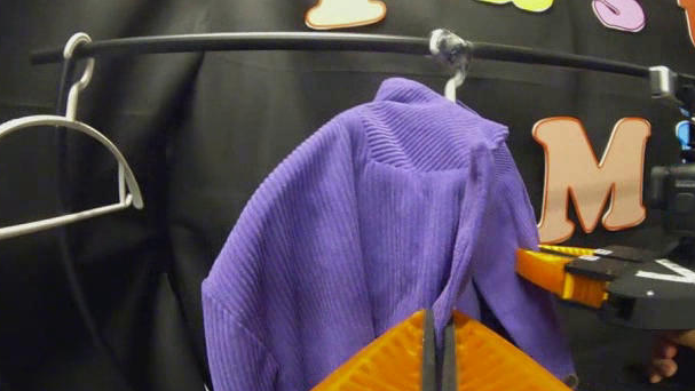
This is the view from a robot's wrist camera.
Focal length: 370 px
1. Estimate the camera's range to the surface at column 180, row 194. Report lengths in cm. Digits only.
65.2
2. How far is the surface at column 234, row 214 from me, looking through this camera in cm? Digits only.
66.4
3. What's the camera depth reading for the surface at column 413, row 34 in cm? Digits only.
64.4
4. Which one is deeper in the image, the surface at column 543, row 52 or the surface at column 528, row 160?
surface at column 528, row 160
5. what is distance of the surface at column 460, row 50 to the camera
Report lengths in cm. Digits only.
28.7
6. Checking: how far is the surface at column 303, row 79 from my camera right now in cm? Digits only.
67.1
